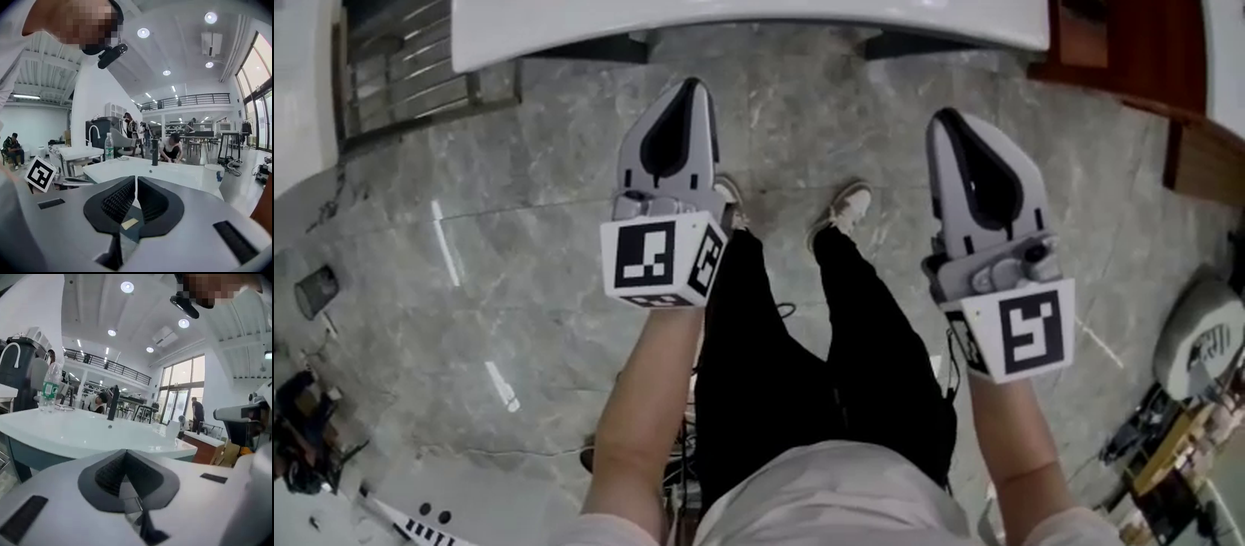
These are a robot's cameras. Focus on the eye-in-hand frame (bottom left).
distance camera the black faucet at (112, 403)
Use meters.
0.47 meters

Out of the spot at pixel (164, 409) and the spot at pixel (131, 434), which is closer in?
the spot at pixel (131, 434)

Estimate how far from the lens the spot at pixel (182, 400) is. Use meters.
4.60 meters

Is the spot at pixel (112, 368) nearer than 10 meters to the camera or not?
yes

